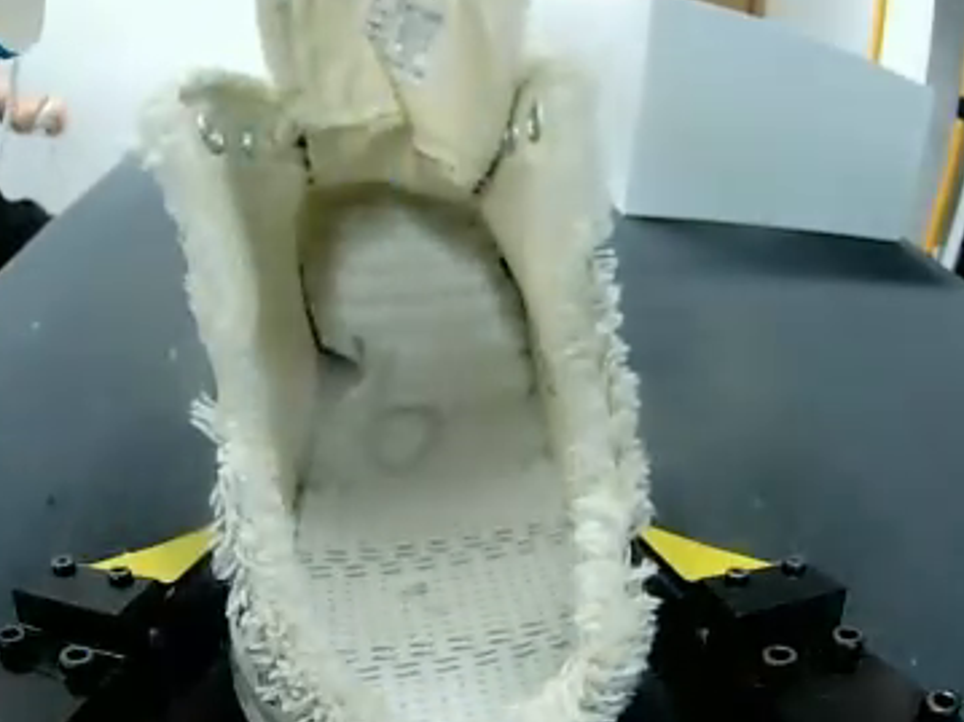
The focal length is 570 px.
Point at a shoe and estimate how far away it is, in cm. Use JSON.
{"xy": [428, 479], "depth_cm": 12.4}
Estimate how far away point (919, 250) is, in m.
0.357
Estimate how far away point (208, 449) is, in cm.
15.1
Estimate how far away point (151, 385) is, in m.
0.174
